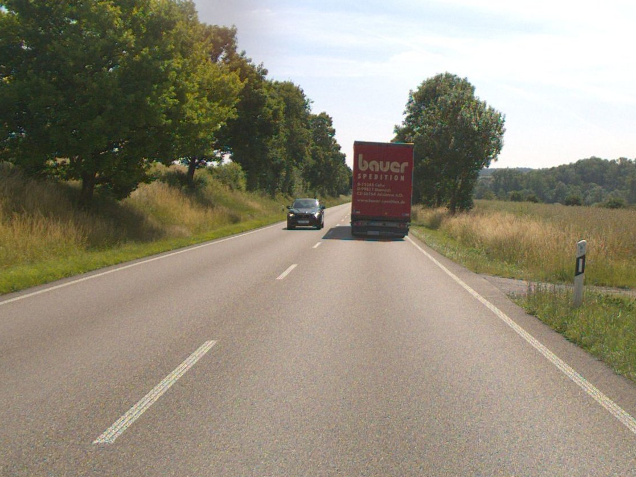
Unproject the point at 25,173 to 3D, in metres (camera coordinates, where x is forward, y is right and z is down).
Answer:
(32.85, -10.16, -2.18)

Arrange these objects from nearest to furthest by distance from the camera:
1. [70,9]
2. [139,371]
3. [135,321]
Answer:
[139,371] < [135,321] < [70,9]

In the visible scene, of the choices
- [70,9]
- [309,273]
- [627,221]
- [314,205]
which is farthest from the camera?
[314,205]

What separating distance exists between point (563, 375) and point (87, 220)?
871 inches

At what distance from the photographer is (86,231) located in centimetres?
2728

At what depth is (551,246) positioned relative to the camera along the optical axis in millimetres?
24281

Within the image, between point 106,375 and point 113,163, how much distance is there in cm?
2442

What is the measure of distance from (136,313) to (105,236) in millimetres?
15367

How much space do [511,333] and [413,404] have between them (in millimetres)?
4129

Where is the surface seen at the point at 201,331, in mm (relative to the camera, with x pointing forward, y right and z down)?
(10916, -1347, 1032)

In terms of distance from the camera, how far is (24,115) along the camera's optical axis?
30473 millimetres

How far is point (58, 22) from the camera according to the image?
29.6m

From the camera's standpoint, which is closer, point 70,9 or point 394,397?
point 394,397

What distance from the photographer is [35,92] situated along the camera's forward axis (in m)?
28.2

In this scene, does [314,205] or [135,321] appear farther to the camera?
[314,205]

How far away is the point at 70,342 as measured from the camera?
10076 millimetres

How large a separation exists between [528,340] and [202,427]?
5.09 meters

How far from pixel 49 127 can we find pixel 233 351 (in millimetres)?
21340

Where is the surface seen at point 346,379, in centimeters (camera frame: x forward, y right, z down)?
(801, 25, 116)

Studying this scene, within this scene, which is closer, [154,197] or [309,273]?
[309,273]

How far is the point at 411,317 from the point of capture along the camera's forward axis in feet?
40.0

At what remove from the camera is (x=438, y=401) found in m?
7.10

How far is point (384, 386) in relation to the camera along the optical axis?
7.66 m
